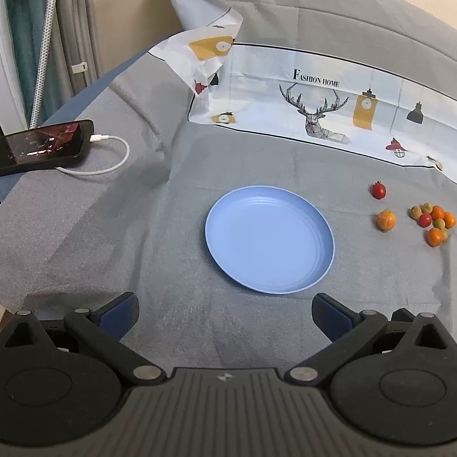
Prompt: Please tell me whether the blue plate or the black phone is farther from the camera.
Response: the blue plate

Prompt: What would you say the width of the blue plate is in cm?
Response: about 19.4 cm

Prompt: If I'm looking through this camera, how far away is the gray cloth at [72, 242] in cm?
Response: about 23.1 cm

